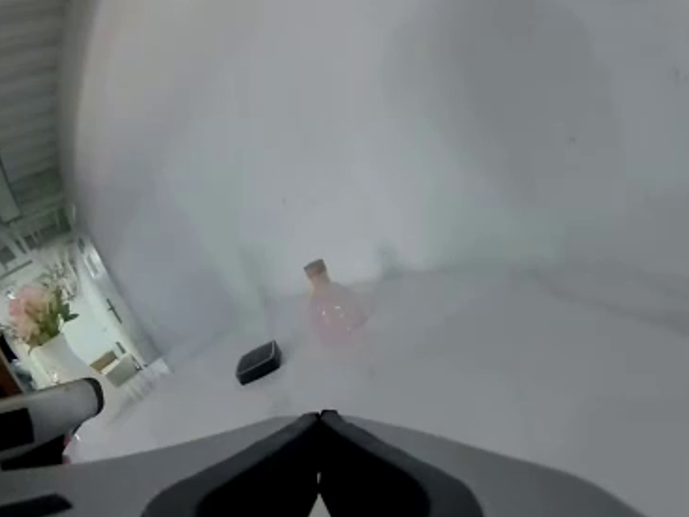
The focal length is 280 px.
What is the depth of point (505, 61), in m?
0.259
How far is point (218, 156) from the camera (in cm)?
63.8
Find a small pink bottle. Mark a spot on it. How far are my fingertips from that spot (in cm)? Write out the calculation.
Where the fingertips would meet: at (307, 405), depth ≈ 10.7 cm
Small pink bottle: at (335, 311), depth ≈ 37.7 cm
Ahead = object depth - fingertip depth = 37.7 - 10.7 = 27.0 cm
Right of the fingertips ≈ 2.0 cm
Down from the fingertips ≈ -0.1 cm
Straight-line distance = √(ahead² + right² + down²) = √(27.0² + 2.0² + (-0.1)²) = 27.1 cm
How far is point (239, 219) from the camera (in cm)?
69.7
